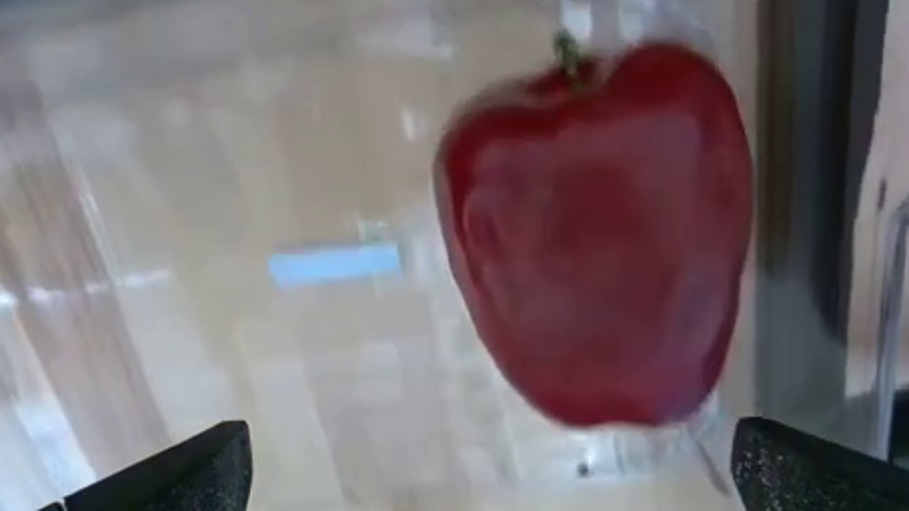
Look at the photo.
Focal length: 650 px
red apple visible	Yes
